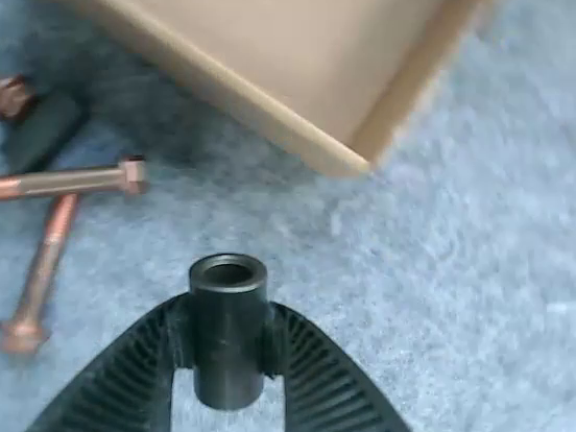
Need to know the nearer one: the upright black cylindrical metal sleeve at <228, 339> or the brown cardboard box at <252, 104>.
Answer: upright black cylindrical metal sleeve
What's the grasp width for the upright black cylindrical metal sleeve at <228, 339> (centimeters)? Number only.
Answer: 1.7
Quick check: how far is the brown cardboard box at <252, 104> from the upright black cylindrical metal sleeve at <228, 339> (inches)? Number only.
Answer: 3.0
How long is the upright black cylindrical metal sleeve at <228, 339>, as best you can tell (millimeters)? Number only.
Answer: 40
